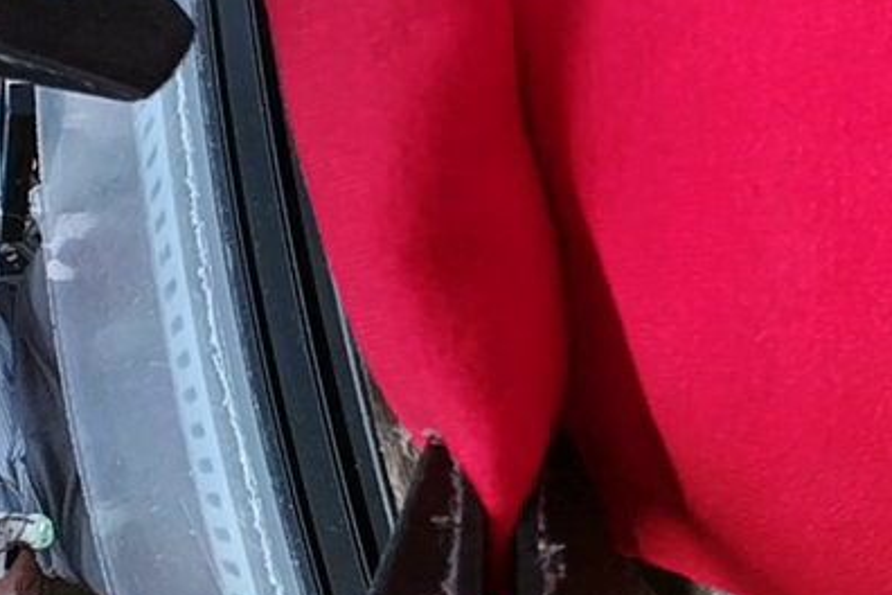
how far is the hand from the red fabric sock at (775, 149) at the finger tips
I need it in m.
The red fabric sock at (775, 149) is 0.04 m away.

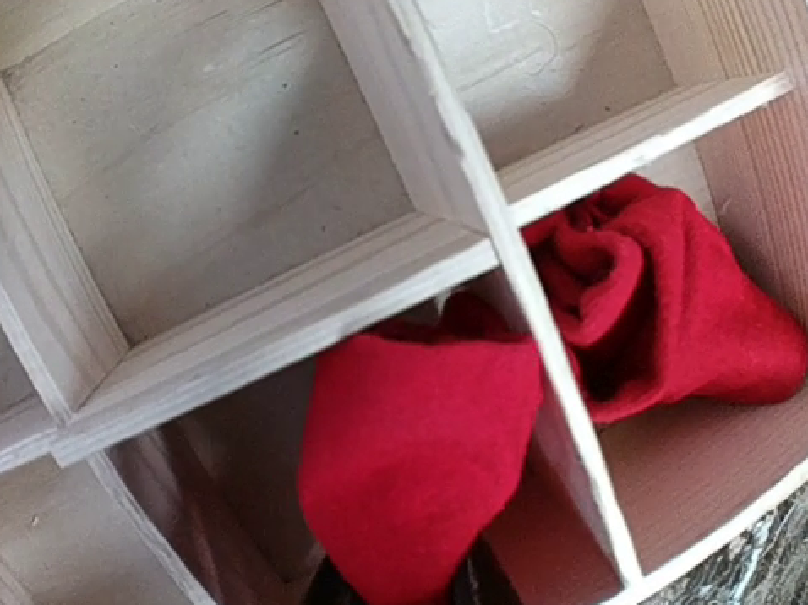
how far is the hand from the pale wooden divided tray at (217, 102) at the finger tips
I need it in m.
The pale wooden divided tray at (217, 102) is 0.10 m away.

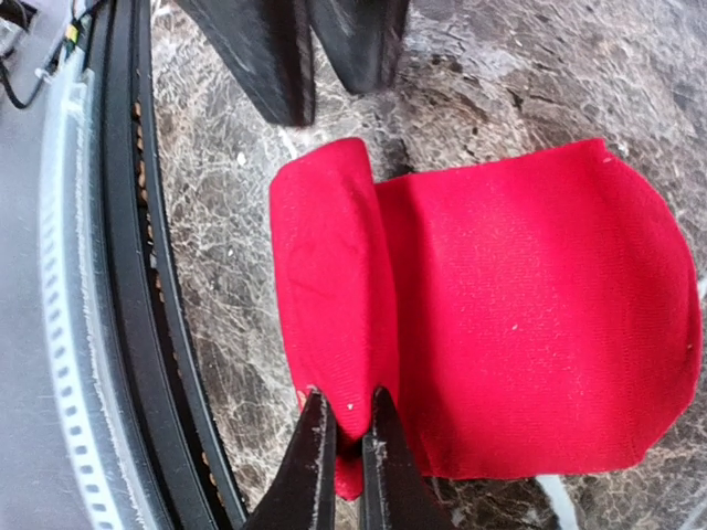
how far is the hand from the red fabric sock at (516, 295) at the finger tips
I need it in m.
The red fabric sock at (516, 295) is 0.05 m away.

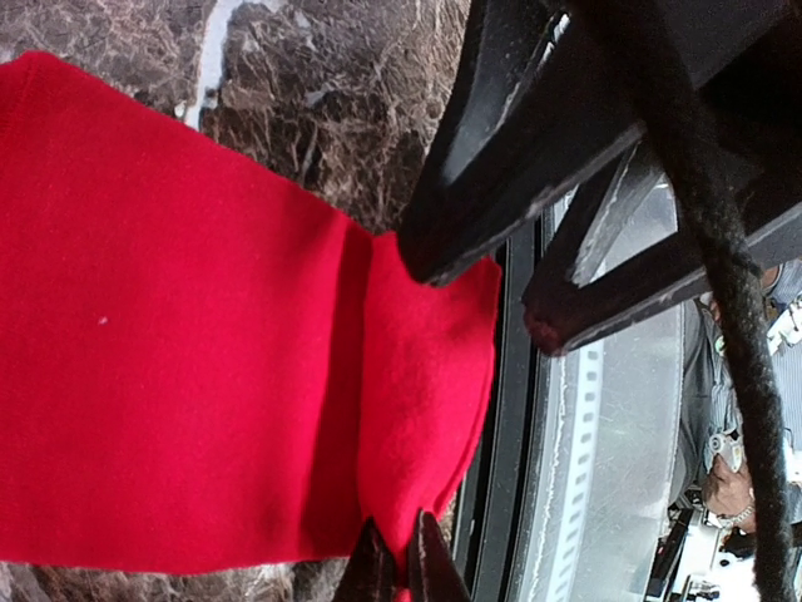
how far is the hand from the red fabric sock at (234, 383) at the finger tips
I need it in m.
The red fabric sock at (234, 383) is 0.05 m away.

